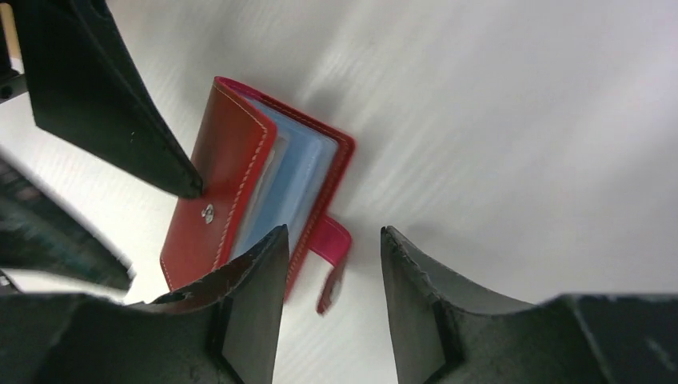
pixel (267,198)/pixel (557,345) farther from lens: pixel (267,198)
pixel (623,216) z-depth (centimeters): 13.5
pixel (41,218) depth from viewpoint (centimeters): 9.8
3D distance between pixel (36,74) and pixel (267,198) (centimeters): 9.7
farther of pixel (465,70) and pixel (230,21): pixel (230,21)
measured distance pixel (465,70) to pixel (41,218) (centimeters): 15.9
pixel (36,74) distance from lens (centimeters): 12.9
